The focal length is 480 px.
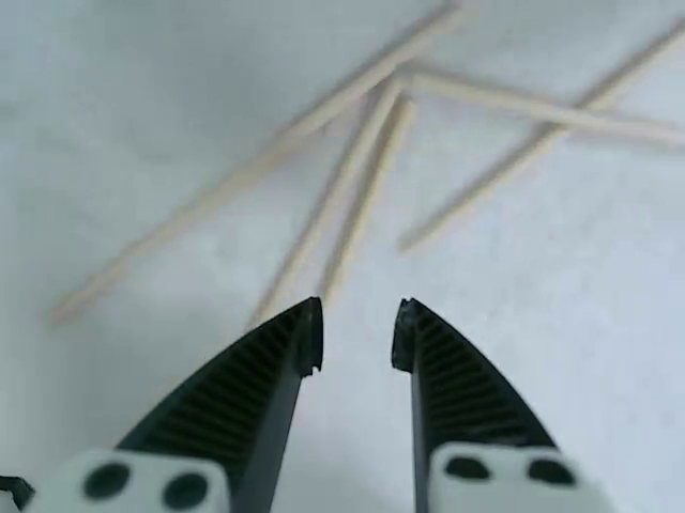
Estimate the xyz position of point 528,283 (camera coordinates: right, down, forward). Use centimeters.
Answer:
(6.4, 1.0, 17.7)

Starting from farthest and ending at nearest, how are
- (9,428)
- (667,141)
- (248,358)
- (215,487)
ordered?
(9,428), (667,141), (248,358), (215,487)

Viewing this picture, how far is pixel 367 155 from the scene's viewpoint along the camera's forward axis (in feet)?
0.557

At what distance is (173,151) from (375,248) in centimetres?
8.0

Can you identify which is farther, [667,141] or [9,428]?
[9,428]

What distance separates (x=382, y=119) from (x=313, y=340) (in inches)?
3.30

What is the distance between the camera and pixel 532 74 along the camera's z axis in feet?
0.527

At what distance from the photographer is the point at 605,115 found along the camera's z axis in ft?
0.532

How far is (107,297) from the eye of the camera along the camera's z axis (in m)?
0.189

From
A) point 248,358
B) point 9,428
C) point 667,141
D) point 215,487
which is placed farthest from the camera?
point 9,428

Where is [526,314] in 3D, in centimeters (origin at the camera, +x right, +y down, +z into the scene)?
(6.5, 2.2, 18.0)

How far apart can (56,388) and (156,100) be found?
0.412 ft

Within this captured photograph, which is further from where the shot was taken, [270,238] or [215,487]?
[270,238]

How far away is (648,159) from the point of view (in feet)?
0.540

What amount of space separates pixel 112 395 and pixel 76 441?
0.030 meters

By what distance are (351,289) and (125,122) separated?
101 millimetres

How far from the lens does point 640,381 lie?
0.602 ft

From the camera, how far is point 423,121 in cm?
16.6

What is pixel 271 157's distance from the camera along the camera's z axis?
0.172 m

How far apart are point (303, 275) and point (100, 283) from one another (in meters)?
0.079

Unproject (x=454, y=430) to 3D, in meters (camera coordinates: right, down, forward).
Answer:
(0.018, 0.030, 0.085)

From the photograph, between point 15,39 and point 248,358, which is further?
point 15,39

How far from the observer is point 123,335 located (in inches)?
7.57
